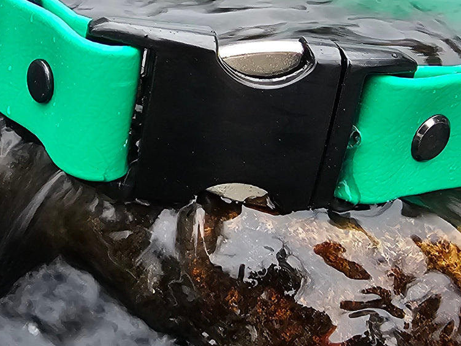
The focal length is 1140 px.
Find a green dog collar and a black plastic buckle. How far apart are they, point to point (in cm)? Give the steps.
Green dog collar: at (258, 83), depth ≈ 23.6 cm
Black plastic buckle: at (242, 116), depth ≈ 23.7 cm
Gap in the image plane ≈ 0.8 cm
Depth gap = 23.7 - 23.6 = 0.1 cm
Straight-line distance = √(gap in the image plane² + depth gap²) = √(0.8² + 0.1²) = 0.8 cm
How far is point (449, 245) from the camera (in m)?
0.25
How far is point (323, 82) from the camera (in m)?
0.24
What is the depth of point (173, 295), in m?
0.24
